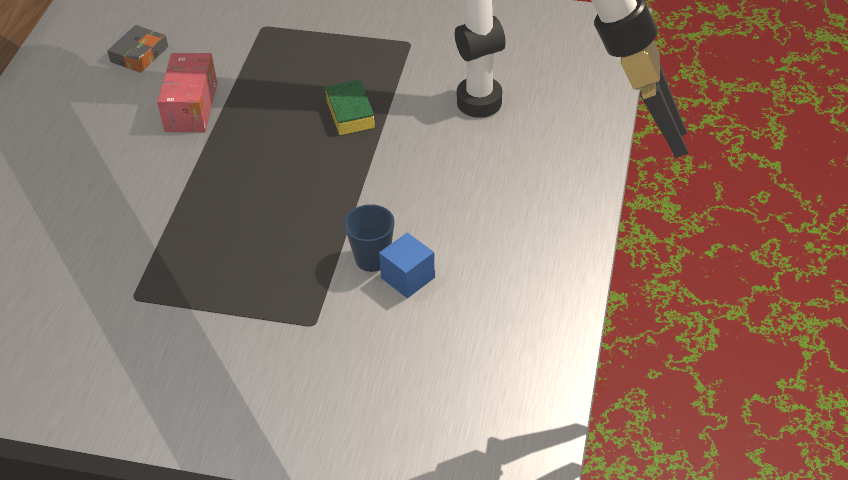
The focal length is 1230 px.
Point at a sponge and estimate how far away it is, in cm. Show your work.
Pixel: (349, 107)
Endpoints: (331, 111), (368, 102)
Span in the image = sqrt((368 - 331)**2 + (111 - 102)**2) = 38 px
True span ~ 6.5 cm
Depth = focal length * true span / span in the image = 1230 * 6.5 / 38 = 210.4 cm
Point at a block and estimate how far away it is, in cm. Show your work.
Pixel: (407, 265)
Endpoints: (385, 281), (428, 248)
Span in the image = sqrt((428 - 385)**2 + (281 - 248)**2) = 54 px
True span ~ 8.5 cm
Depth = focal length * true span / span in the image = 1230 * 8.5 / 54 = 193.6 cm
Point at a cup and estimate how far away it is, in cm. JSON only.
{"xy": [369, 234], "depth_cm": 188.2}
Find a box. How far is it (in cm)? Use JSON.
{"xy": [187, 92], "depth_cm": 205.7}
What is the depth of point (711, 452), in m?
2.374
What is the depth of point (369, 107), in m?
2.071
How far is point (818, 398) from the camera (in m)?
2.453
